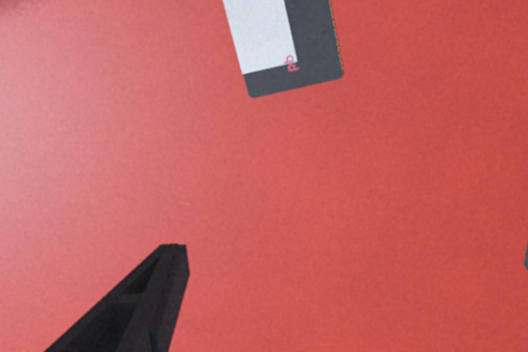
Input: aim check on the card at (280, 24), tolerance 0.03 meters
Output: yes
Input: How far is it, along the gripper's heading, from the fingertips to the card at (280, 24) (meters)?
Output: I'd say 0.221 meters.
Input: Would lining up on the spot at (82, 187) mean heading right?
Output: no
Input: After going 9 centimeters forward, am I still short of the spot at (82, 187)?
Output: yes
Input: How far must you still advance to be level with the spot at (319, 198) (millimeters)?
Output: 221 millimeters along the approach axis.
